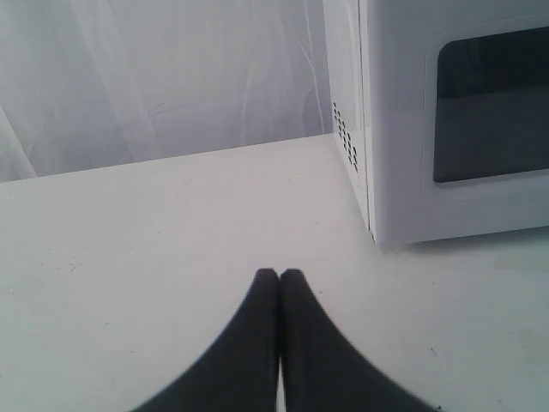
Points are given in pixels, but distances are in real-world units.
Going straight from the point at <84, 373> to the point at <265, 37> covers 45.8 centimeters.
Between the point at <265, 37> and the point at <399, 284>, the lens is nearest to the point at <399, 284>.
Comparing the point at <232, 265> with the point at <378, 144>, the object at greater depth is the point at <232, 265>.
